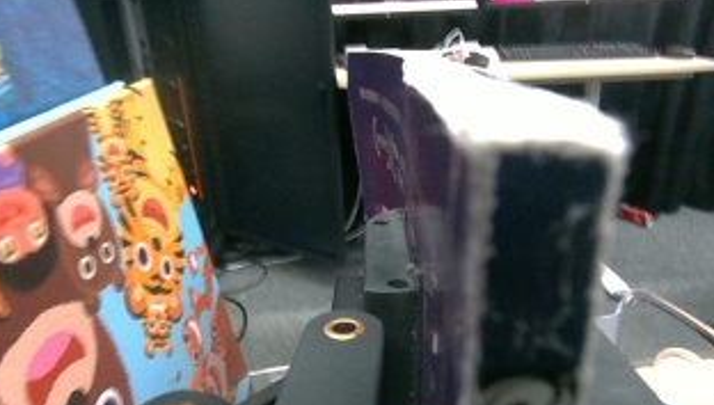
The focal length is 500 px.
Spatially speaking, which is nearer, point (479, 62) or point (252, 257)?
point (479, 62)

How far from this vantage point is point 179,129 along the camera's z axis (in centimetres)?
180.1

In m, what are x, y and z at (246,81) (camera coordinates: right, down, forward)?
(-0.358, -0.392, 1.643)

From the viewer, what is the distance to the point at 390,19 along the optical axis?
5.411ft

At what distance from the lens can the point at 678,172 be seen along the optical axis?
211.3cm

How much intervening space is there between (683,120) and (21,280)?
245.7cm

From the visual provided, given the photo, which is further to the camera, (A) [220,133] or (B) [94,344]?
(A) [220,133]

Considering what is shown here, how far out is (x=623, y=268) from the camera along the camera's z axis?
5.929 ft

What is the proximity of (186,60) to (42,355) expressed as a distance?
69.86 inches

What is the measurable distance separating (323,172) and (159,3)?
77.8cm

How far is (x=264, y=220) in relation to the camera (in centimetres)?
182.2

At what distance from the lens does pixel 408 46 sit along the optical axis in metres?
1.701

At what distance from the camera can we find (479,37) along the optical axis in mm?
1705

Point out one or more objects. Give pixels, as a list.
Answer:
- thick paperback (497, 282)

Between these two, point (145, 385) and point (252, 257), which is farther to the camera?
point (252, 257)

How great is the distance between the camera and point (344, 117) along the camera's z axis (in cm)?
155.2

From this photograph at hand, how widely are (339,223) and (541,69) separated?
747 mm

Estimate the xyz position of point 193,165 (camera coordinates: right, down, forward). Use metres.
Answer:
(-0.596, -0.132, 1.847)
